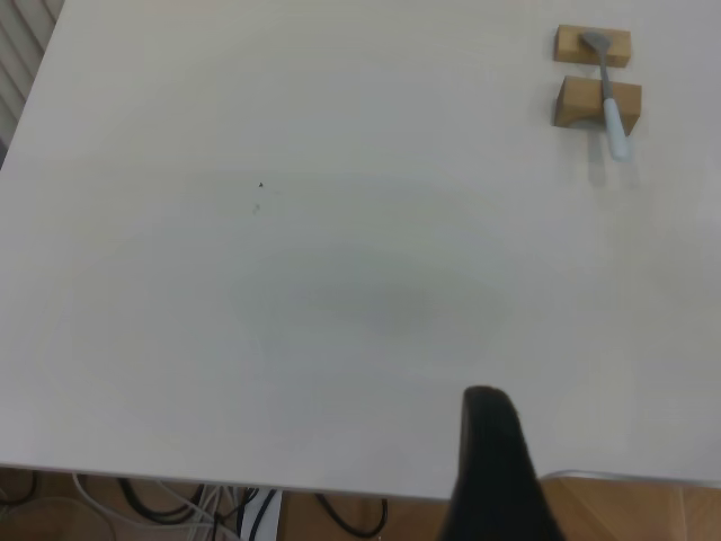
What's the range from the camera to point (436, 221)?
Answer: Somewhere near 0.559 m.
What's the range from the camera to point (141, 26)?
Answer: Somewhere near 0.668 m.
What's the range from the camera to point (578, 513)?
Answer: Somewhere near 1.416 m.
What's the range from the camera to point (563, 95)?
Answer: Somewhere near 0.586 m.
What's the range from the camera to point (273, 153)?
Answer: Somewhere near 0.595 m.
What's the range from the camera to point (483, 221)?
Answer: Somewhere near 0.558 m.
